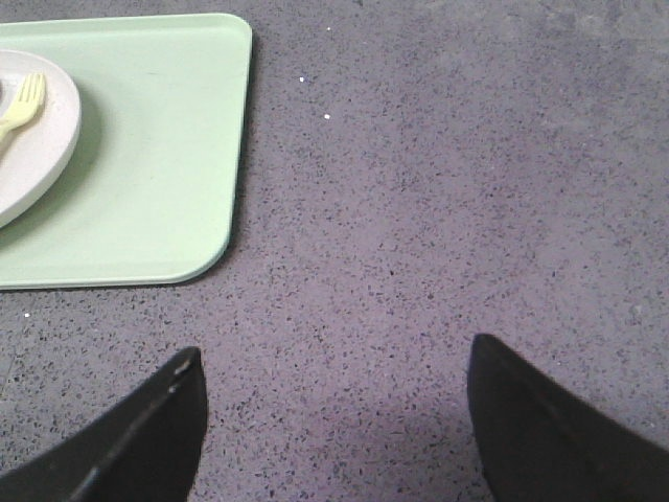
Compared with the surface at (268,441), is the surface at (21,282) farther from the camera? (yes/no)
Yes
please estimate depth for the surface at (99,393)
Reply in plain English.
276 millimetres from the camera.
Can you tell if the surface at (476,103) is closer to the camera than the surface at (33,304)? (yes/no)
No
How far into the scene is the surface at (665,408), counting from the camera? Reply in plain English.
About 258 millimetres.
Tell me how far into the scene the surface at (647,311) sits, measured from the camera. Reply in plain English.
Close to 288 millimetres.
